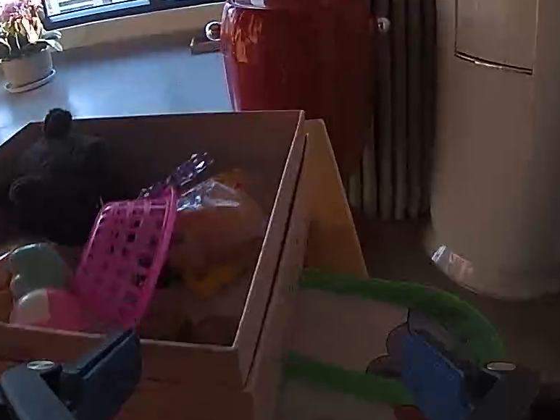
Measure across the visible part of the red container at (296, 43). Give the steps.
True size ≈ 24.5 cm
Opposite edges: (226, 71), (373, 81)
Apparent size = √((373 - 226)² + (81 - 71)²) = 147 px
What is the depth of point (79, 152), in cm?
29.1
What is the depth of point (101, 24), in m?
2.601
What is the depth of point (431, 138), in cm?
102.8
